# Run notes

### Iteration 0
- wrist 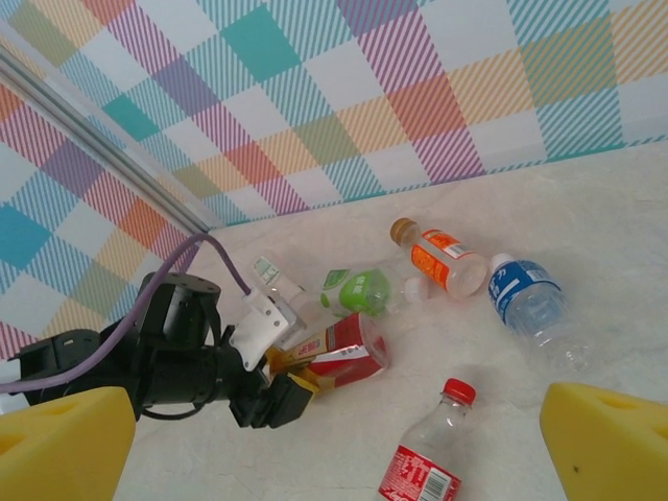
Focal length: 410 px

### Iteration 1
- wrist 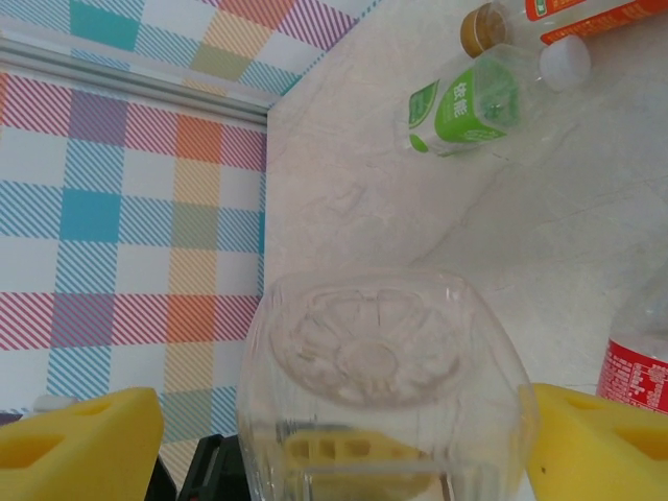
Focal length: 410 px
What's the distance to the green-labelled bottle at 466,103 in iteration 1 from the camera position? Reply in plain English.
Close to 317 mm.
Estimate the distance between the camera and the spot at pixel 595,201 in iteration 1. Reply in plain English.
I'd estimate 284 mm.
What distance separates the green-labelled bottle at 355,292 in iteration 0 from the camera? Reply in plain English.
Approximately 528 mm.
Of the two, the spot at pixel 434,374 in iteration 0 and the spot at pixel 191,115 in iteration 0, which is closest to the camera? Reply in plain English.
The spot at pixel 434,374 in iteration 0, by the look of it.
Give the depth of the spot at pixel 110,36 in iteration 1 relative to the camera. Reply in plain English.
Roughly 622 mm from the viewpoint.
